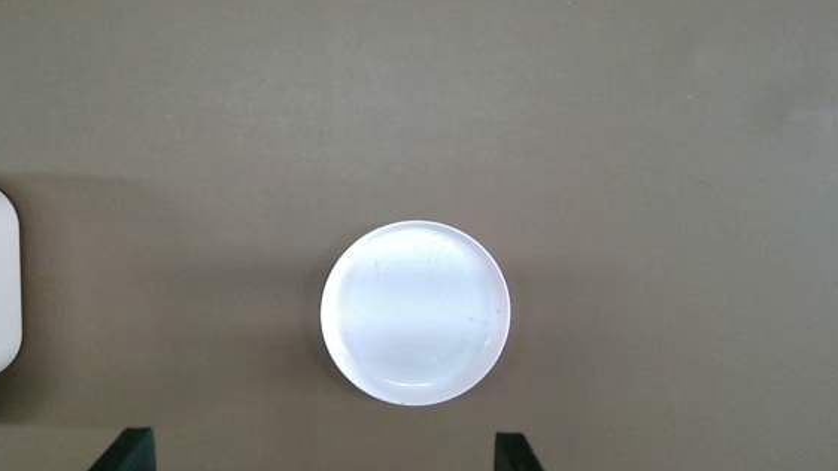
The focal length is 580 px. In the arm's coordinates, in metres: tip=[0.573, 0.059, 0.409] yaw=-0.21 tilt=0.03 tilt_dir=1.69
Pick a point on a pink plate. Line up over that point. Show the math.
Pink plate: pixel (413, 310)
Spot straight below the gripper: (358, 262)
Offset right in the image ≈ 0.054 m
Offset up in the image ≈ -0.050 m
Image right, in the arm's axes = (cos(yaw), sin(yaw)) = (cos(-0.21), sin(-0.21)) = (0.978, -0.208)
Image up, in the arm's axes = (-sin(yaw), cos(yaw)) = (0.208, 0.978)
Move = offset right × image right + offset up × image up = 0.054 × (0.978, -0.208) + (-0.050) × (0.208, 0.978) = (0.042, -0.060) m
Target = tip + move = (0.573, 0.059) + (0.042, -0.060) = (0.615, -0.001) m
Distance to move = √(0.042² + (-0.060)²) = 0.073 m
Lined up already (within 0.02 m)? 0.073 ≥ 0.02, so no
